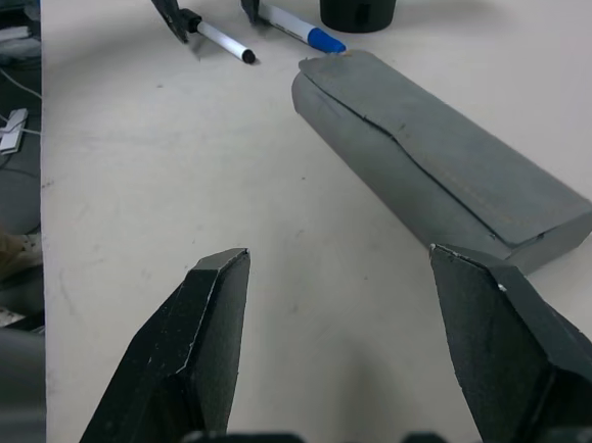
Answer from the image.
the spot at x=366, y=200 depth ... 16.5 cm
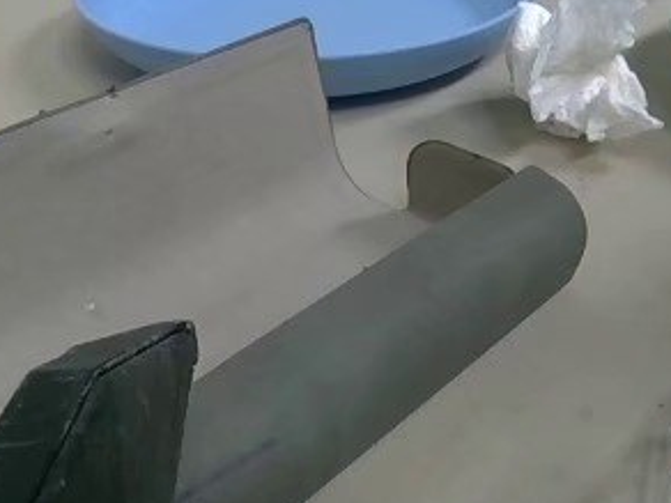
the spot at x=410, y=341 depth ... 19.0 cm
